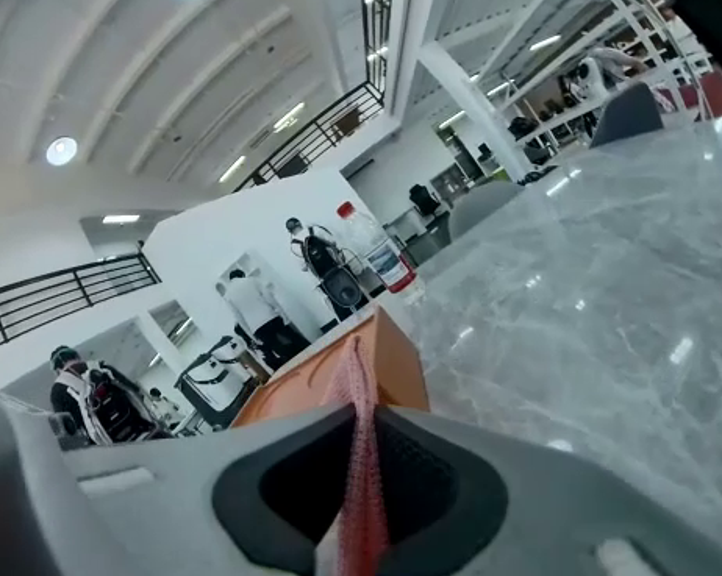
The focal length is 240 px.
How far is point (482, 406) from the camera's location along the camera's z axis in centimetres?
16.5

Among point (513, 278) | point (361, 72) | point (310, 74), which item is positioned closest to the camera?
point (513, 278)

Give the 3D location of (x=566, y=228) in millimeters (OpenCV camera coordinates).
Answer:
(294, -86, 267)

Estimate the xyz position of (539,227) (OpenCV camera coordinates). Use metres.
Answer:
(0.297, -0.102, 0.328)

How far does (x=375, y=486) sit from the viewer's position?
0.084 meters

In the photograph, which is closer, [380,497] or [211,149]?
[380,497]

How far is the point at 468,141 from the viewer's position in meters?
4.487

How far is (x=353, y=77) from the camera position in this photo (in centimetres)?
395.1

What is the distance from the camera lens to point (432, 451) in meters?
0.062

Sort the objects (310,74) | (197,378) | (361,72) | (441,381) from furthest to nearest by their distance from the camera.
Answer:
(310,74), (361,72), (197,378), (441,381)

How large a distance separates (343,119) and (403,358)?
5491mm

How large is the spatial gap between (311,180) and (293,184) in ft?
0.986

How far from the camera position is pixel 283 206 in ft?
11.337

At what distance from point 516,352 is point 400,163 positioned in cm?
553.3

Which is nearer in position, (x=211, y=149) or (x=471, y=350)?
(x=471, y=350)

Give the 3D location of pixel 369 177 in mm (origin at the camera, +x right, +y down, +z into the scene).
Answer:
(180, -2461, 4937)

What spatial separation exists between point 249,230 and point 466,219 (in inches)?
140.96

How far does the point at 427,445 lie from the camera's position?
0.066 meters

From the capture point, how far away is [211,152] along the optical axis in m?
4.783

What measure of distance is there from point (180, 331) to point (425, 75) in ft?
20.213

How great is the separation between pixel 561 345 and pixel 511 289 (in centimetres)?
12.1

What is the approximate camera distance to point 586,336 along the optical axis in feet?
0.455

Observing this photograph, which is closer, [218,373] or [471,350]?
[471,350]
